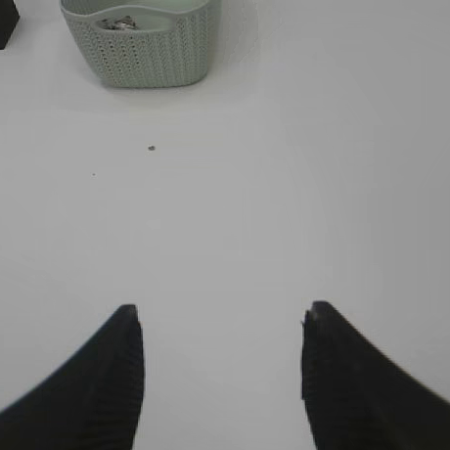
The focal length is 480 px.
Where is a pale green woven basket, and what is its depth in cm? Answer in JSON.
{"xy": [162, 54], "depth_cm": 46.8}
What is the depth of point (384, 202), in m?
0.408
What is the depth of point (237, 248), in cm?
38.9
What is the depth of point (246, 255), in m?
0.385
